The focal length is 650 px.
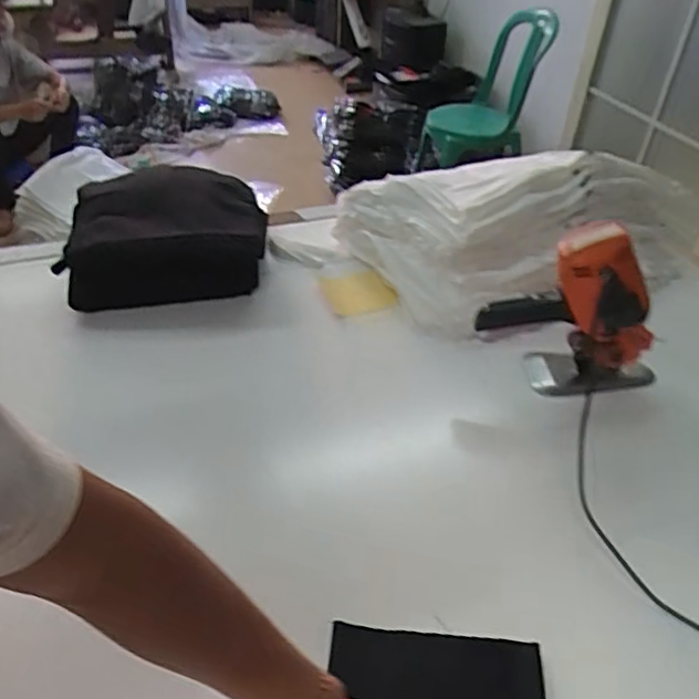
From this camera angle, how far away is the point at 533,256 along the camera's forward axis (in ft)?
3.52

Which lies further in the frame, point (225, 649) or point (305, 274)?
point (305, 274)

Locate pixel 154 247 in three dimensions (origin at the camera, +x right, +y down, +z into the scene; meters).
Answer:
(-0.305, -0.160, 1.018)

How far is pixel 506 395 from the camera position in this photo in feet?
3.05

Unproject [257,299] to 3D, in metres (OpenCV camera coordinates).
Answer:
(-0.150, -0.082, 1.058)

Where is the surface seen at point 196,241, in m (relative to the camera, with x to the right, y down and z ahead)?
(-0.240, -0.169, 1.020)

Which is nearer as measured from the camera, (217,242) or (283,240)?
(217,242)

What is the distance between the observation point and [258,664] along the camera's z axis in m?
0.46

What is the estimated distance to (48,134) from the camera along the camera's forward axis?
8.356 feet

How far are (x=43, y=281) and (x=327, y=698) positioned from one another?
31.03 inches

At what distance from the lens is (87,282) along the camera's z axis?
1.01m

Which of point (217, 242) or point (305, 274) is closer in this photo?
point (217, 242)

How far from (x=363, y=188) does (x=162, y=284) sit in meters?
0.42

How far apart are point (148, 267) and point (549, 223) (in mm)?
652

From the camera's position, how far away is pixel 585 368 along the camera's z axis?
0.95 metres

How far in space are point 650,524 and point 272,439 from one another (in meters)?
0.52

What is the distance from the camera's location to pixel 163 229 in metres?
1.03

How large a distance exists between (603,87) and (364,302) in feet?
5.83

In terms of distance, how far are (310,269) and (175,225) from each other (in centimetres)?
24.9

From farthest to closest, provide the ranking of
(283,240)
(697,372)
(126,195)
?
(283,240), (126,195), (697,372)

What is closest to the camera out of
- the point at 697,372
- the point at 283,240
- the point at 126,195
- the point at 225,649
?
the point at 225,649

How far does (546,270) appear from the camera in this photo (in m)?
1.07

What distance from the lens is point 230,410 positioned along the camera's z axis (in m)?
0.99
